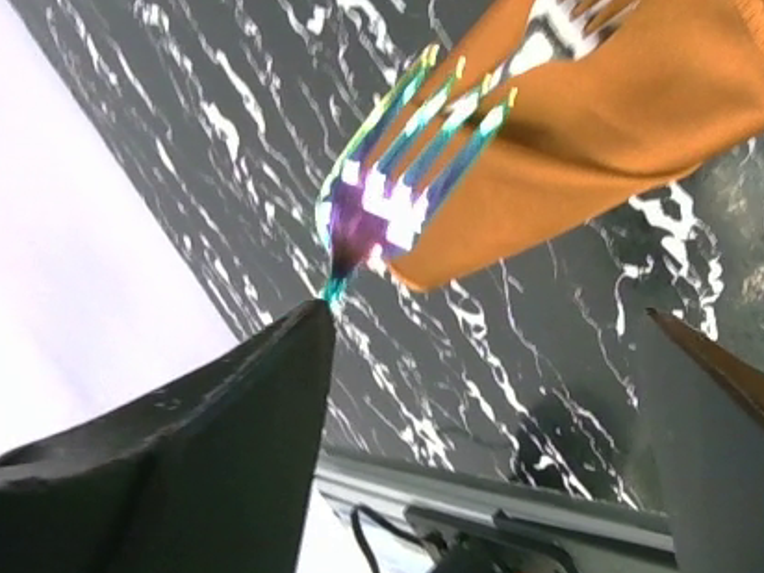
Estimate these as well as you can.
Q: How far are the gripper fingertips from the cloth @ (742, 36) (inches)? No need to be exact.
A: 4
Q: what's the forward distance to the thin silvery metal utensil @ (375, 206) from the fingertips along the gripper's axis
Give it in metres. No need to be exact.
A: 0.02
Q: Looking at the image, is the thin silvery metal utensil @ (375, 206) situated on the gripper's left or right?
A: left
